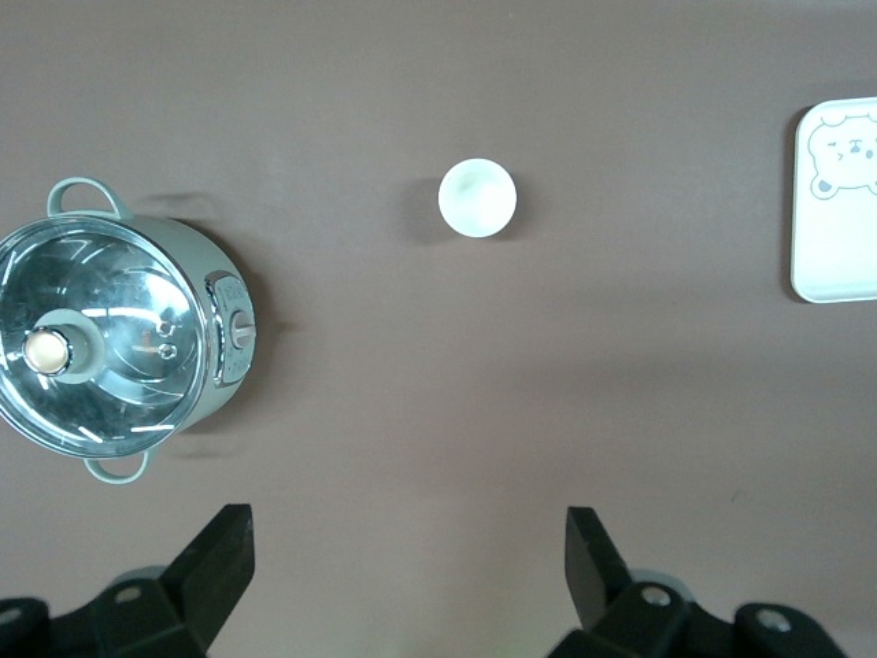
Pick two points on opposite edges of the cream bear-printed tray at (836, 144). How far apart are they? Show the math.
Physical size ~ 21.9 cm
Opposite edges: (834, 102), (834, 300)
Size in the image = 300 - 102 = 198 px
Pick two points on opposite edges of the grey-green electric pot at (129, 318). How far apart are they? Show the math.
Physical size ~ 26.4 cm
Opposite edges: (44, 445), (173, 221)
Size in the image = sqrt((173 - 44)**2 + (445 - 221)**2) = 258 px
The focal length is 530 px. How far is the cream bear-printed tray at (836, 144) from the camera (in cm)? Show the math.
Distance = focal length * physical size / size in the image = 530 * 21.9 / 198 = 58.6 cm
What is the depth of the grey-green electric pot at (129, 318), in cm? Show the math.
Distance = focal length * physical size / size in the image = 530 * 26.4 / 258 = 54.2 cm
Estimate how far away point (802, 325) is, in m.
0.622
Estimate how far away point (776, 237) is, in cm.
60.7
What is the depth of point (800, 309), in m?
0.619
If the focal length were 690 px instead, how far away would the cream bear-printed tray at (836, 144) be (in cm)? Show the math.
Distance = focal length * physical size / size in the image = 690 * 21.9 / 198 = 76.3 cm
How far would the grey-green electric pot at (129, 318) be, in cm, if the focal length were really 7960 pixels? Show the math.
Distance = focal length * physical size / size in the image = 7960 * 26.4 / 258 = 814.5 cm
